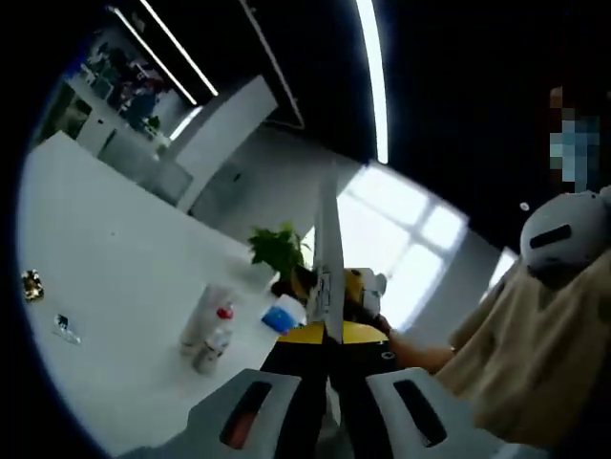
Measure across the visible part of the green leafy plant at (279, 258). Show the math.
Physical size ~ 28.1 cm
Edge pixels: (275, 232), (284, 281)
Size in the image = sqrt((284 - 275)**2 + (281 - 232)**2) = 50 px
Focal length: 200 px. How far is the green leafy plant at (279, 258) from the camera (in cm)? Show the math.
Distance = focal length * physical size / size in the image = 200 * 28.1 / 50 = 112.4 cm
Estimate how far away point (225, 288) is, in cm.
32.0
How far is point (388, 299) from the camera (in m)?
2.22
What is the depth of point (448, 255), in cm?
224.0
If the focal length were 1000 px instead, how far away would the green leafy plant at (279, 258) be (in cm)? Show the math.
Distance = focal length * physical size / size in the image = 1000 * 28.1 / 50 = 562.0 cm
